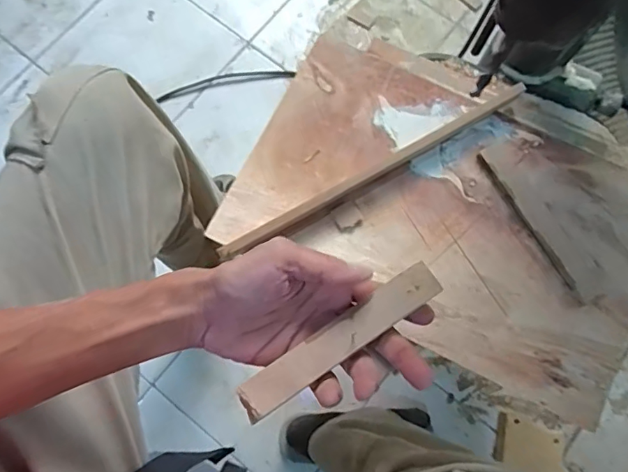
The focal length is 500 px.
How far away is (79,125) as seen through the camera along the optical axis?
15.04 inches

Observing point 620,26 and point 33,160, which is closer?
point 33,160

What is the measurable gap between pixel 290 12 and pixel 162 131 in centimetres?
67.0

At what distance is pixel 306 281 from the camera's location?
0.303 m

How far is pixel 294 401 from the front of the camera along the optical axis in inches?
31.86

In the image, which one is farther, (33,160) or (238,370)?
(238,370)

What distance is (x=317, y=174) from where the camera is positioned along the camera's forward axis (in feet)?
1.582

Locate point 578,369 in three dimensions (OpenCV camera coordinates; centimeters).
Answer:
(23.6, 11.9, 44.2)

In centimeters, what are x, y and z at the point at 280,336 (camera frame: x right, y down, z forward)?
(-2.2, 6.4, 31.9)

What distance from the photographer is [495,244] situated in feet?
1.527

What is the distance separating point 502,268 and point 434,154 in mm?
126

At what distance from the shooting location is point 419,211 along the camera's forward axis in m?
0.473

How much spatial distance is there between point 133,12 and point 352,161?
748 millimetres

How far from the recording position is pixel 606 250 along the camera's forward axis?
462 mm

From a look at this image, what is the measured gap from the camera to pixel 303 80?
50.4cm

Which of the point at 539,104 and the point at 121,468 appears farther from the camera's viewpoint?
the point at 539,104

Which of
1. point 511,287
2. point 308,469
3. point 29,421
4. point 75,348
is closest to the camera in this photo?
point 75,348

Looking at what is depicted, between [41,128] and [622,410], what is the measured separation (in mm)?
934

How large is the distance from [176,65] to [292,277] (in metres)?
0.796

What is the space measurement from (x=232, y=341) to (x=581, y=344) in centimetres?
32.3

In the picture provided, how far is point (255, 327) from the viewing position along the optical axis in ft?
1.023

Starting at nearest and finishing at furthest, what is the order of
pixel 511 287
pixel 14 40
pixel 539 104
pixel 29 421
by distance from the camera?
pixel 29 421
pixel 511 287
pixel 539 104
pixel 14 40

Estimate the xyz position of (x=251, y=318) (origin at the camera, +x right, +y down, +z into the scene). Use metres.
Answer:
(-0.039, 0.051, 0.308)
